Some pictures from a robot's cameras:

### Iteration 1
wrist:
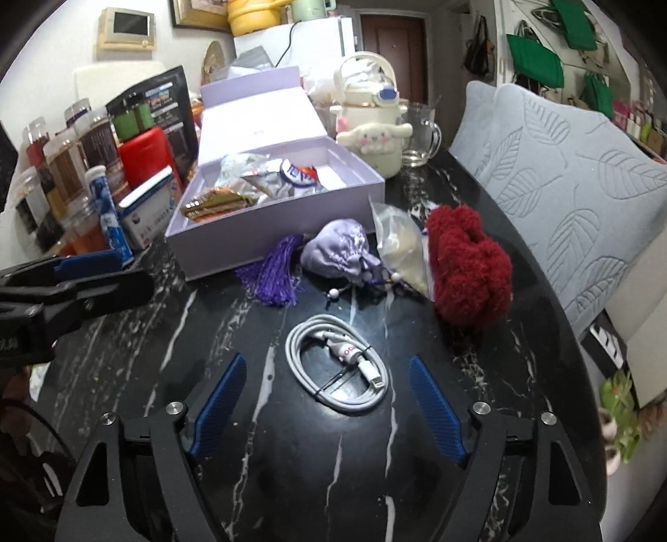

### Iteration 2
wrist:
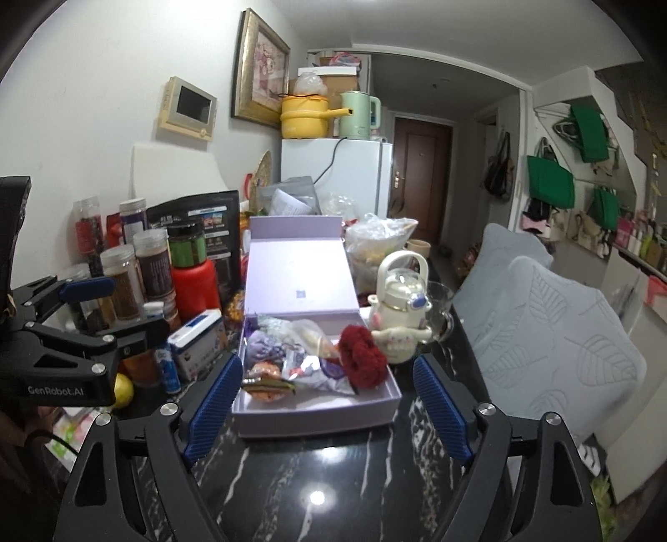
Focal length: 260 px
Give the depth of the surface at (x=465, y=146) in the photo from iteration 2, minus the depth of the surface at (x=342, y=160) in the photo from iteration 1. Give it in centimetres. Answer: 247.5cm
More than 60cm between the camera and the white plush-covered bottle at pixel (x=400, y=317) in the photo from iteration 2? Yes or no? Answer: no

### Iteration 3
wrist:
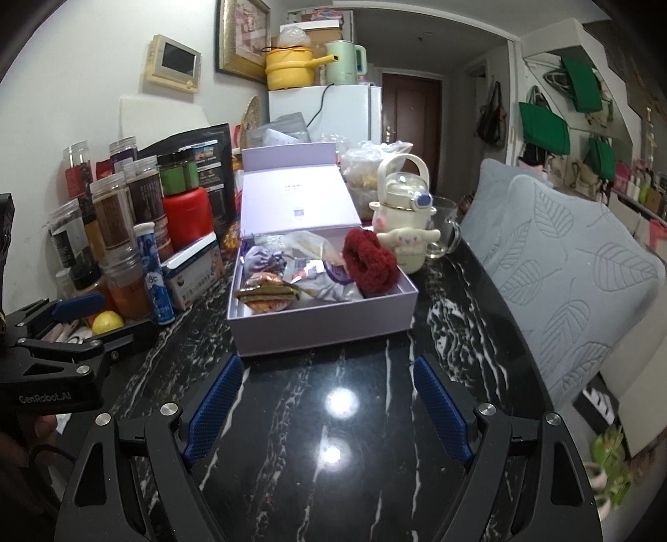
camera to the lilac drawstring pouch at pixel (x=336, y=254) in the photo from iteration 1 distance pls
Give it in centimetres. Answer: 20.5cm
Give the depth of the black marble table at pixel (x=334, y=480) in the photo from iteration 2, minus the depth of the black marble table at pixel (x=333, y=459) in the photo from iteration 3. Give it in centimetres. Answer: 6.1cm
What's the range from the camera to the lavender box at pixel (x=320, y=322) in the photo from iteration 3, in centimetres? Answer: 28.1cm
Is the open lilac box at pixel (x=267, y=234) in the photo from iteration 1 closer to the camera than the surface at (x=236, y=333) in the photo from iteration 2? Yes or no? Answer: yes
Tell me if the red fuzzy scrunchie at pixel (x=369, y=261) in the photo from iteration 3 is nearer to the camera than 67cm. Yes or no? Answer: yes
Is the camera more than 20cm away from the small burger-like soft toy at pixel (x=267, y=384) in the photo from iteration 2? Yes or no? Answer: yes
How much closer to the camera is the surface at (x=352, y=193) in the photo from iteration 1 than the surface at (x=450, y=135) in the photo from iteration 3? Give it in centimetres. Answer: 265.7cm
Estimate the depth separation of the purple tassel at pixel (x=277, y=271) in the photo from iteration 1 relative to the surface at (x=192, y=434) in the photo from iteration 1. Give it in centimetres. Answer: 16.0cm
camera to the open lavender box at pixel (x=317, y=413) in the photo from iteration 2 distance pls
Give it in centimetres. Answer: 29.1cm
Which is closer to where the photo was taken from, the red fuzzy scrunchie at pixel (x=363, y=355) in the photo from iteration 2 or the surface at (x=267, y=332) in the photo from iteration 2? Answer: the red fuzzy scrunchie at pixel (x=363, y=355) in the photo from iteration 2
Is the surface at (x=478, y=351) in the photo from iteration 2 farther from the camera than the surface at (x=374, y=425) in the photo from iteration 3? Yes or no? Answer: yes
